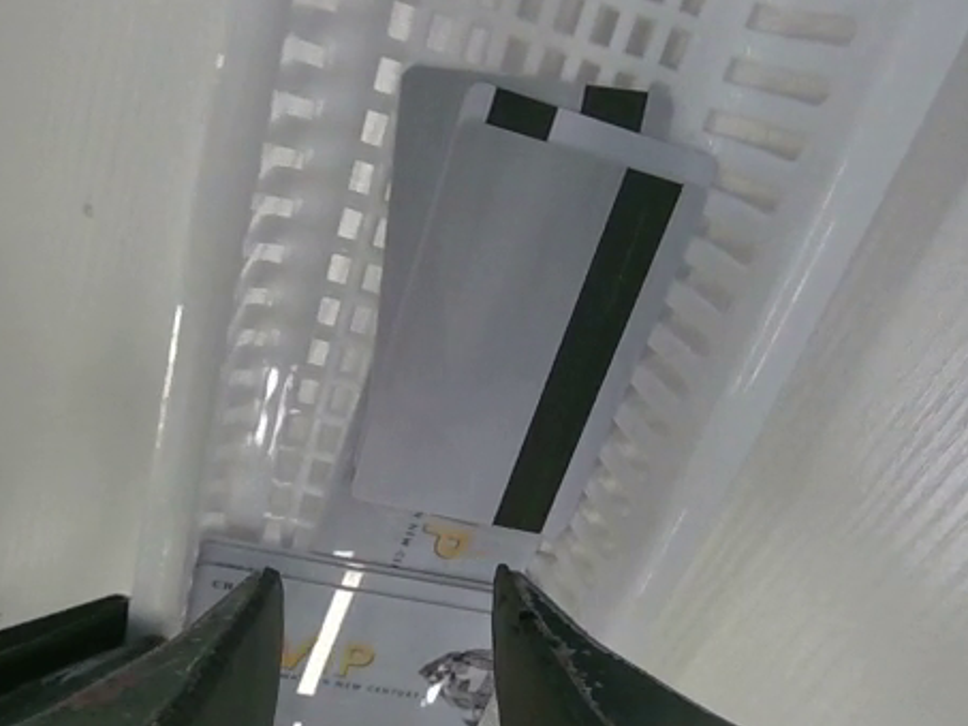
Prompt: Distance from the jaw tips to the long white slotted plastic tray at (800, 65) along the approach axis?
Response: About 77 mm

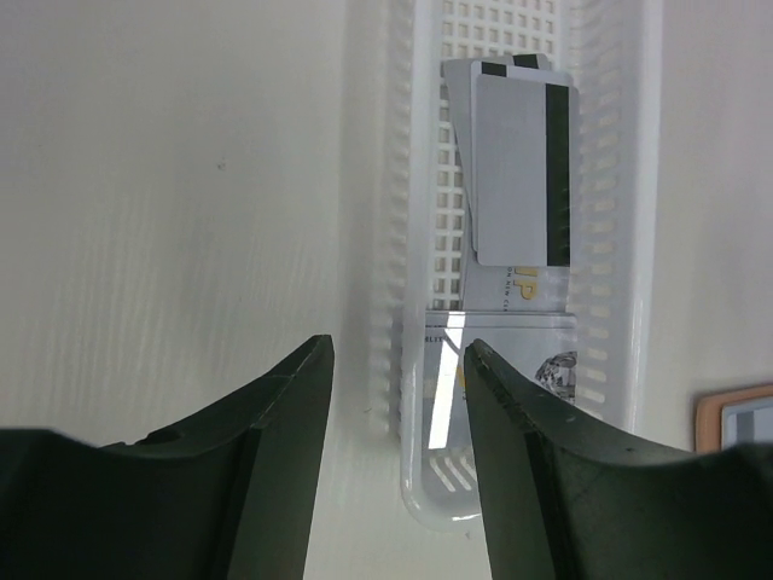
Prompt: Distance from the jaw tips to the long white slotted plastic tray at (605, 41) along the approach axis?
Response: About 159 mm

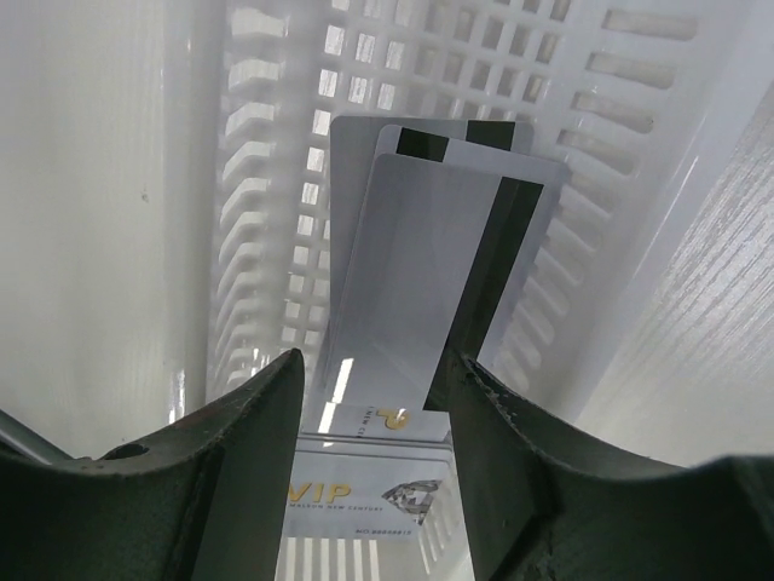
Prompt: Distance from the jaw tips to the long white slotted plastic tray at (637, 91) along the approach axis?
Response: About 33 mm

